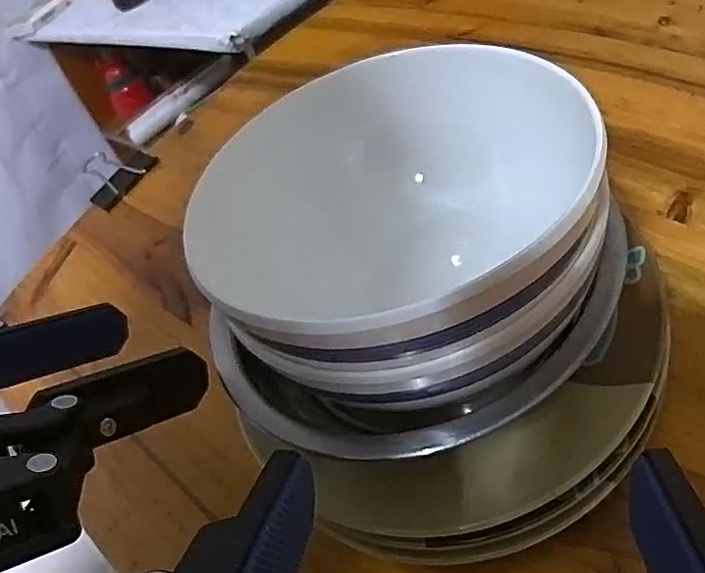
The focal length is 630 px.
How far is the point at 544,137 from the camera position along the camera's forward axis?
6.68 inches

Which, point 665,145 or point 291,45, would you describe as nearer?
point 665,145

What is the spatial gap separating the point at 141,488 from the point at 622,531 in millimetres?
188

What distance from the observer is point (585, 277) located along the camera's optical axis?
0.138 metres

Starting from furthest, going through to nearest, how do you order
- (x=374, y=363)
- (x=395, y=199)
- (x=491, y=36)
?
1. (x=491, y=36)
2. (x=395, y=199)
3. (x=374, y=363)

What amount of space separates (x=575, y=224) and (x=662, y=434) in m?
0.099

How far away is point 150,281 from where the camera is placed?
328 mm

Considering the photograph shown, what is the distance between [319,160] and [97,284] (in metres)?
0.206

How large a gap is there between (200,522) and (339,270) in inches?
4.51

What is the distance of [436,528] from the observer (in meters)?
0.159

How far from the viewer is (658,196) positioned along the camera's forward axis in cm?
24.4

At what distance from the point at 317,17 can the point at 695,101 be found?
311 mm

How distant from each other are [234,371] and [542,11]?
12.73 inches

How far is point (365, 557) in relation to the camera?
194 millimetres

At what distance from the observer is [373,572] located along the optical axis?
0.189 m

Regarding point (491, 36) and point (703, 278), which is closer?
point (703, 278)

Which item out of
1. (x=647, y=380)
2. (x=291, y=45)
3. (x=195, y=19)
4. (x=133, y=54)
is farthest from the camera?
(x=133, y=54)

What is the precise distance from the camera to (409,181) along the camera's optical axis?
0.203 metres

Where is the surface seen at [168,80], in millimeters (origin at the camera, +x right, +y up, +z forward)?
(-347, 372, 1072)

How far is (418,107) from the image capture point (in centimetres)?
19.5

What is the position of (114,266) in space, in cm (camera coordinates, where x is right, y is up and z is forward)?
(-14.1, 1.2, 35.1)

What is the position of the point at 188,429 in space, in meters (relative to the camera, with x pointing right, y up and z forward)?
(-0.071, -0.059, 0.255)

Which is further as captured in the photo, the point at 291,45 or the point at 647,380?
the point at 291,45
